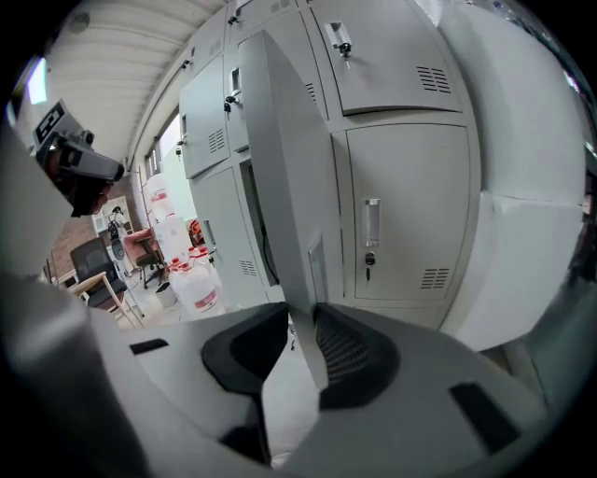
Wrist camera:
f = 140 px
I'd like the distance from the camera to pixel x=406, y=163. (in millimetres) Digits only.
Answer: 221
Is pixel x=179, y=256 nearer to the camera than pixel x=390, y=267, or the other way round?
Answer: pixel x=390, y=267
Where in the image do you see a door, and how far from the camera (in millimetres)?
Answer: x=285, y=186, 81 millimetres
